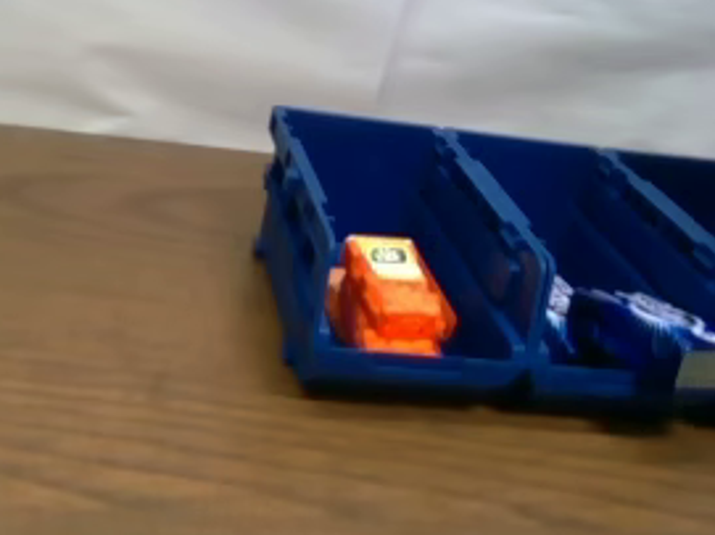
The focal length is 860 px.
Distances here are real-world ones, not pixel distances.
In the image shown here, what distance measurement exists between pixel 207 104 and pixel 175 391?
265 mm

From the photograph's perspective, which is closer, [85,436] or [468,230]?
[85,436]

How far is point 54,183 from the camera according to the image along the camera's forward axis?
0.506m

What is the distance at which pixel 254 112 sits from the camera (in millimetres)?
587

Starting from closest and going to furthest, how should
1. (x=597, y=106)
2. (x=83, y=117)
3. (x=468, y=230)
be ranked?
(x=468, y=230) < (x=83, y=117) < (x=597, y=106)

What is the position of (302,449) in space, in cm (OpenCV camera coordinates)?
(-2.4, 7.7, 36.2)

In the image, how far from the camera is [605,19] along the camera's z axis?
61.9 cm

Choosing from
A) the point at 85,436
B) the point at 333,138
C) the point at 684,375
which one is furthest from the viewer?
the point at 333,138

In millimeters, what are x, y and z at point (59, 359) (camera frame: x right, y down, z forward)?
(-133, 42, 366)

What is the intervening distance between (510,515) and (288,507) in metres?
0.093

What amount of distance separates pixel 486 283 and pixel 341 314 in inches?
2.70

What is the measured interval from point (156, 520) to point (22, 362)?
10.3 centimetres

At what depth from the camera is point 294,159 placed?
40.9 cm

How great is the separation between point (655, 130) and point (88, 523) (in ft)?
1.719

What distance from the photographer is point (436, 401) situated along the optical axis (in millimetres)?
416

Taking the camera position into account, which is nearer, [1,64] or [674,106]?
[1,64]

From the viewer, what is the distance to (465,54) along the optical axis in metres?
0.605

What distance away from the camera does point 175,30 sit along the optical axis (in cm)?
54.3

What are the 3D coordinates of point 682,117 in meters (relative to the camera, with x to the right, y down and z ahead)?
(0.224, -0.107, 0.675)

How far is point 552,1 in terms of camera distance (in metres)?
0.602

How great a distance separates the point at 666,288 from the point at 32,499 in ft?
1.046

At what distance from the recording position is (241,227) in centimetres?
51.4

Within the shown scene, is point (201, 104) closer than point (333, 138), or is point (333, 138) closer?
point (333, 138)
